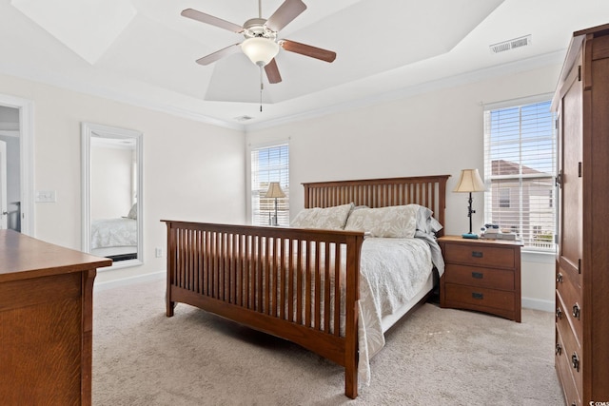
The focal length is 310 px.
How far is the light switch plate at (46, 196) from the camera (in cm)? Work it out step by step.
Endpoints: (35, 196), (56, 196)
Actual size ≈ 22.6 cm
Size in pixels = 56 - 35 = 21 px
Depth = focal length * actual size / size in pixels = 310 * 22.6 / 21 = 333.6 cm
